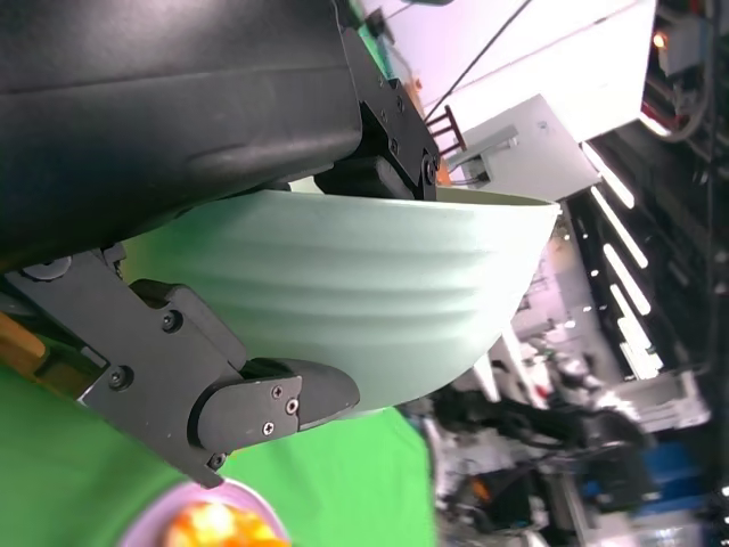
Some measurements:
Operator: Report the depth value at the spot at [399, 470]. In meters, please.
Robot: 0.68 m.
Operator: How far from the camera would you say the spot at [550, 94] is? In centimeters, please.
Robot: 211 cm.
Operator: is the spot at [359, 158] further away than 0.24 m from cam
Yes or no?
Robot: No.
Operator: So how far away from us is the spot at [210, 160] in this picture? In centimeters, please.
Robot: 8 cm.
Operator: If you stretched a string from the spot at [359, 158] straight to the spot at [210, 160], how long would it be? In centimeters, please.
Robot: 6 cm.
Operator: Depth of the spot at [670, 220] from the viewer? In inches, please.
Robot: 196 in.
